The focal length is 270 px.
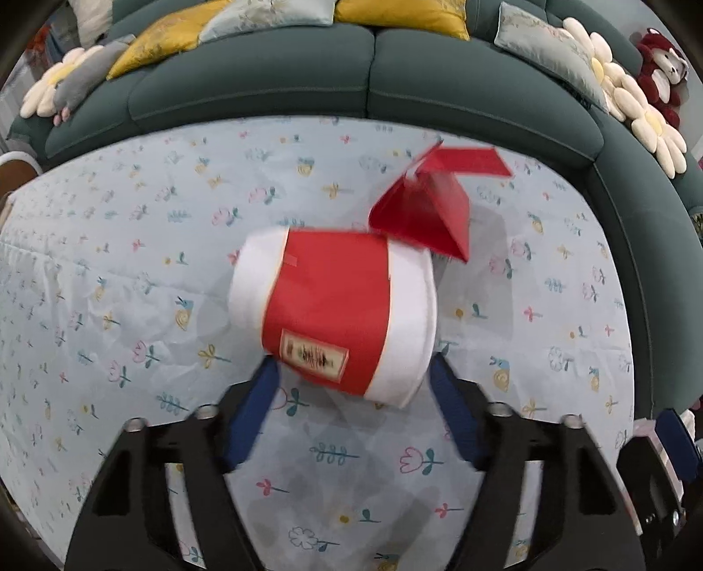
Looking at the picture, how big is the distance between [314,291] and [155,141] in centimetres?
28.6

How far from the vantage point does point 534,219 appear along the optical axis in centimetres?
18.5

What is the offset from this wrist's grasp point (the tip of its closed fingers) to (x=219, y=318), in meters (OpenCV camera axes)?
(-0.077, -0.016, 0.013)

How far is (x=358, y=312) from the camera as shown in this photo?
0.10m

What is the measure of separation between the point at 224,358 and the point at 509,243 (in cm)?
20.3

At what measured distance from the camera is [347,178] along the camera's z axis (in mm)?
188

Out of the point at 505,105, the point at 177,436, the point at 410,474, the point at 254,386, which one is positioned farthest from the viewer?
the point at 505,105

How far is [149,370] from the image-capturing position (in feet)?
0.41

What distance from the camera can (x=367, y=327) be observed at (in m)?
0.10

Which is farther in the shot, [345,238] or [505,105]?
[505,105]

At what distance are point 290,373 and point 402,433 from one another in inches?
2.62

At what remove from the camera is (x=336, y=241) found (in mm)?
114

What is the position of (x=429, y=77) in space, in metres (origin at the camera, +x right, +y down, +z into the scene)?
(0.169, -0.456, 0.445)

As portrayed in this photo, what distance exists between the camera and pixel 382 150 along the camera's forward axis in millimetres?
203

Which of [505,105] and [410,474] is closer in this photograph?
[410,474]

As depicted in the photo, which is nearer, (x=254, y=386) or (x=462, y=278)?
(x=254, y=386)

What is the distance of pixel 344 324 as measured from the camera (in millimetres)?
96

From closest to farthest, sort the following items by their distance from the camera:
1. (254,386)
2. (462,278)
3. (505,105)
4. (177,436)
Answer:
(177,436)
(254,386)
(462,278)
(505,105)

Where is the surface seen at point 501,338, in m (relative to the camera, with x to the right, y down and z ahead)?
(0.090, 0.032, 0.145)

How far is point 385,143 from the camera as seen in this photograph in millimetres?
207

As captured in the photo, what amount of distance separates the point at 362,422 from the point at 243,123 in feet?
0.89

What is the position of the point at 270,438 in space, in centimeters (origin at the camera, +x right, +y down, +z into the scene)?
(-4.2, 7.9, 11.9)

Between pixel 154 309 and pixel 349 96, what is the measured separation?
1.900 ft

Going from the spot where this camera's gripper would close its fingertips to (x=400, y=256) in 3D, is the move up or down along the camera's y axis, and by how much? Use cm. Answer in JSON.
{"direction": "up", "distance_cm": 4.7}

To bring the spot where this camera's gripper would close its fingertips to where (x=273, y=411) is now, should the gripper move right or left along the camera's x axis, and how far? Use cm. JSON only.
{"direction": "left", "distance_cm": 4.1}

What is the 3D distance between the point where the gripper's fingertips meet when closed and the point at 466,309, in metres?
0.07

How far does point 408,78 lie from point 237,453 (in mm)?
651
